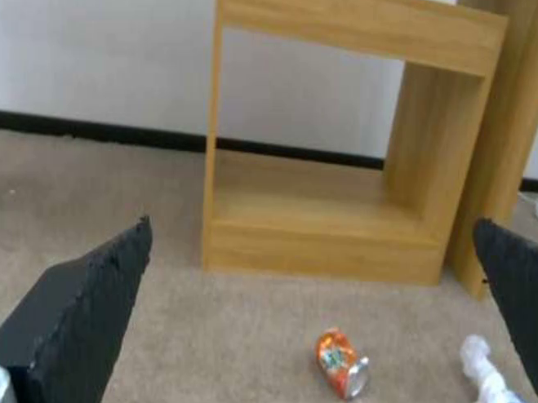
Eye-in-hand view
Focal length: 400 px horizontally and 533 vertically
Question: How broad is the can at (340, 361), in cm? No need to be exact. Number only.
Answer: 6

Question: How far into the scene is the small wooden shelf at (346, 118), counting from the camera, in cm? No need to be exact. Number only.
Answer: 142

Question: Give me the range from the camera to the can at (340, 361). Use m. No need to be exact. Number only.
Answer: 0.68

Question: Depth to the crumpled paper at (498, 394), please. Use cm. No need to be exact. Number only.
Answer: 66

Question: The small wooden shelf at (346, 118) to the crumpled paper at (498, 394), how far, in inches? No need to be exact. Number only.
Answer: 36

